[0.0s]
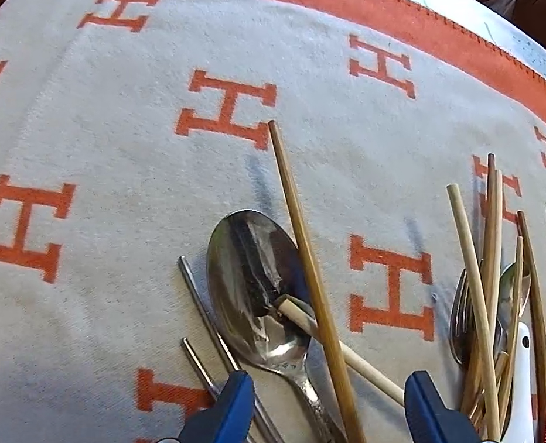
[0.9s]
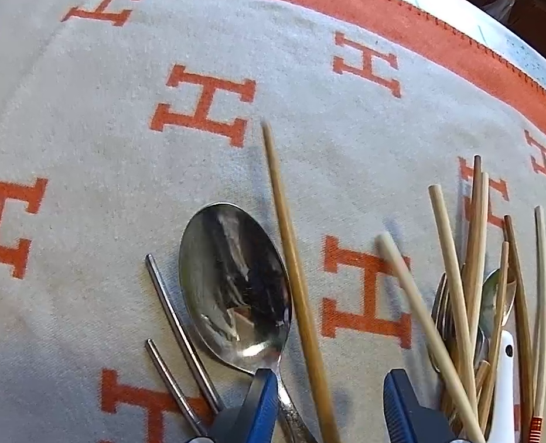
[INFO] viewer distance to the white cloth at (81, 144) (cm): 15
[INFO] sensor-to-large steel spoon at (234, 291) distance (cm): 12
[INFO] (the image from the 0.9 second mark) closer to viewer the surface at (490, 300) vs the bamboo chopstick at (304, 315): bamboo chopstick at (304, 315)
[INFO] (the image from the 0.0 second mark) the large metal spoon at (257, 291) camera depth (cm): 13
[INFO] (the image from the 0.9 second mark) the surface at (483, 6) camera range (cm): 65
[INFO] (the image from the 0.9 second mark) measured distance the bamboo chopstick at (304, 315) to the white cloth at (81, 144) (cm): 13
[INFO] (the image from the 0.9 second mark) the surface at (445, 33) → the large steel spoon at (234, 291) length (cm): 29
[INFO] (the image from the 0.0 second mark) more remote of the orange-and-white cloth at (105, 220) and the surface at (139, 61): surface at (139, 61)
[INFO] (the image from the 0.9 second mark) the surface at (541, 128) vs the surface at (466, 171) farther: surface at (541, 128)
